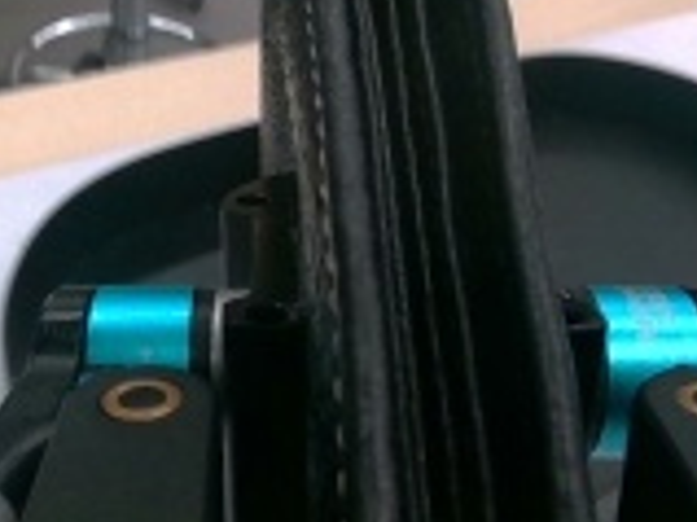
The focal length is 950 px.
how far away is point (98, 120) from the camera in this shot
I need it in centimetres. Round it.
It's 37 cm away.
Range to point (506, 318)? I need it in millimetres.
Maybe 77 mm.
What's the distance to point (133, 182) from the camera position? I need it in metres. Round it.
Roughly 0.28 m.
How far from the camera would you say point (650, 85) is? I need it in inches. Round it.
About 15 in from the camera.
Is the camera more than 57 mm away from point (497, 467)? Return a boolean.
True
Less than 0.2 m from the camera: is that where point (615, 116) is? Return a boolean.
False
